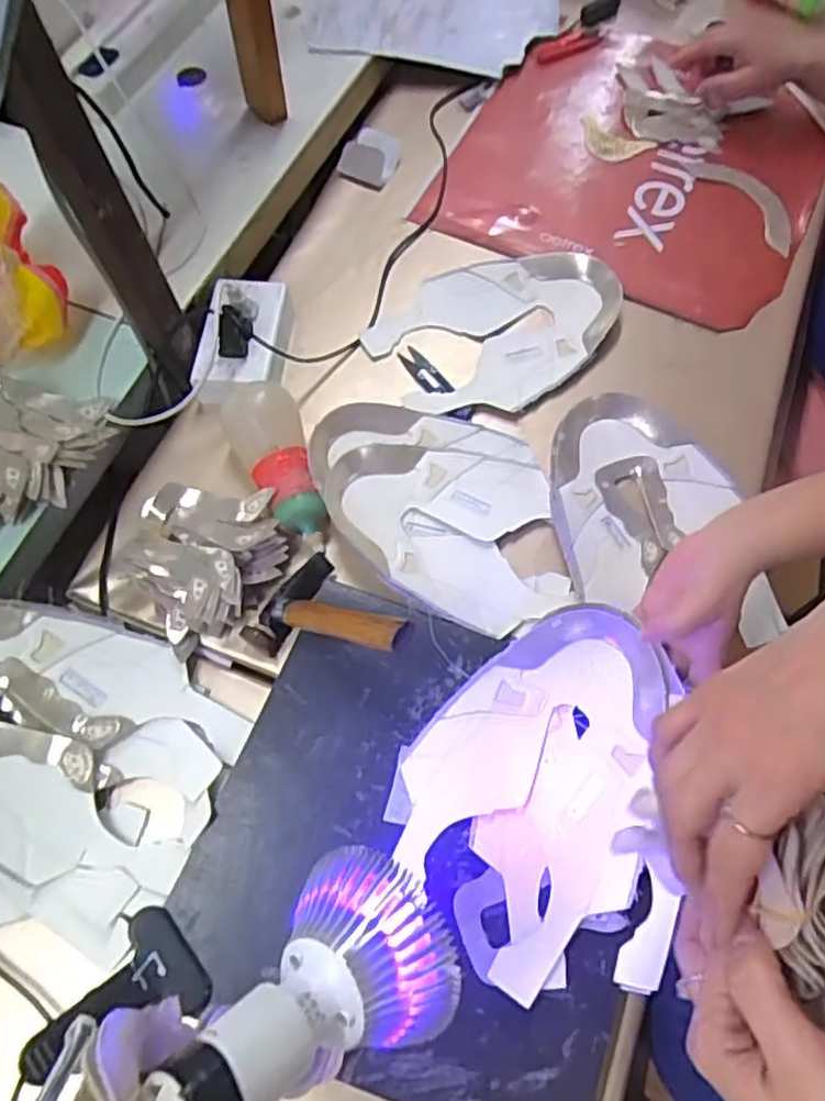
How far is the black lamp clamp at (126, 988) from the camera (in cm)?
46.1
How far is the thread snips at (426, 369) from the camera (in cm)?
69.9
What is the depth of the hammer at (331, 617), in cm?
54.0
